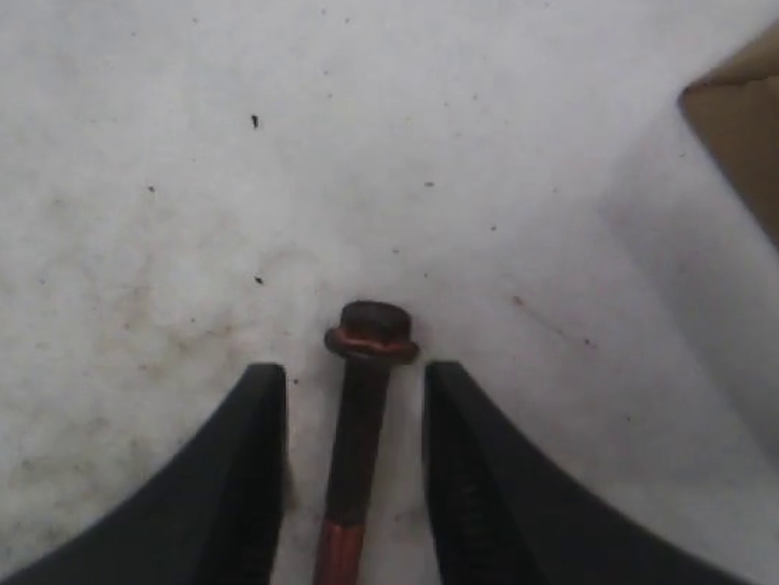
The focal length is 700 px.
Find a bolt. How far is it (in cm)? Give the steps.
Location: (370, 339)
Endpoints: (360, 553), (373, 302)
Apparent span = sqrt((373 - 360)^2 + (553 - 302)^2) = 251 px
Actual span: about 5.7 cm
Distance from the camera = focal length * actual span / apparent span = 700 * 5.7 / 251 = 15.9 cm
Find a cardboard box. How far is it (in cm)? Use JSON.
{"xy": [748, 107], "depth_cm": 13.0}
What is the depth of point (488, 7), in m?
0.159
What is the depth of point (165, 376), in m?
0.161
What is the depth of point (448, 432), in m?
0.100
